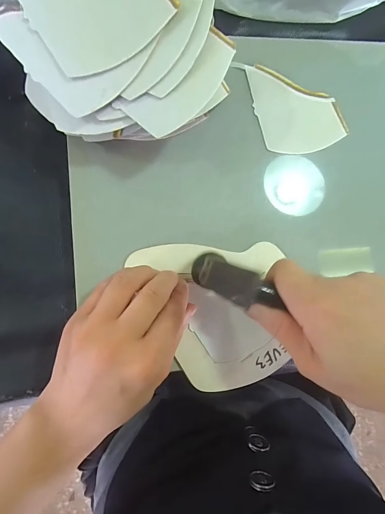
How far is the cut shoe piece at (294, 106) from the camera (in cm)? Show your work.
Opposite edges: (232, 64), (346, 135)
Actual size ≈ 12.3 cm
Size in pixels = √((346 − 232)² + (135 − 64)²) = 134 px
Focal length ≈ 290 px
Depth = focal length × actual size / size in pixels = 290 × 12.3 / 134 = 26.6 cm
